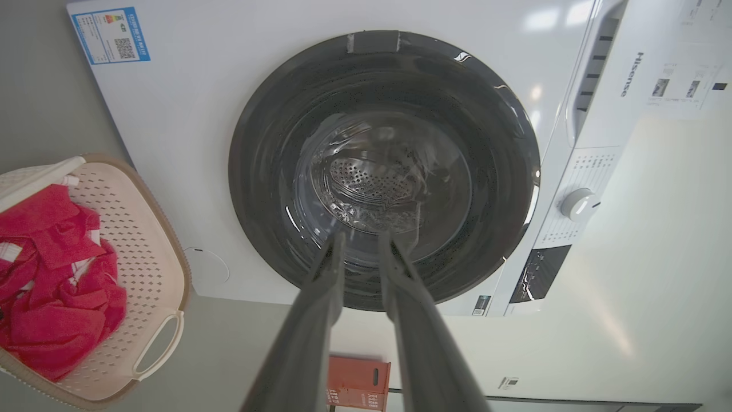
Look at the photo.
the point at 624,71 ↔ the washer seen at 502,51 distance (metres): 0.212
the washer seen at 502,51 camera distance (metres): 0.409
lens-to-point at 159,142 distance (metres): 0.505
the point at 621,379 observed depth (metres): 1.067
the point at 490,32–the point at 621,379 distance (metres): 1.428
